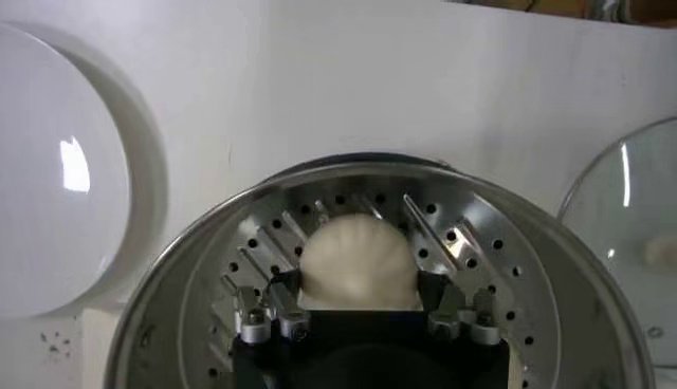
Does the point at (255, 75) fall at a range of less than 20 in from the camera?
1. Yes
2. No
1. Yes

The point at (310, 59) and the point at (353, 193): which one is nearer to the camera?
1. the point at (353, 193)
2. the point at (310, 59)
1. the point at (353, 193)

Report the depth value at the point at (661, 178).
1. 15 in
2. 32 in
1. 15 in

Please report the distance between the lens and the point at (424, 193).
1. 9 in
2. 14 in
1. 9 in

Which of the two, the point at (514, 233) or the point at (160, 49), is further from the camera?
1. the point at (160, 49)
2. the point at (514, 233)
1. the point at (160, 49)

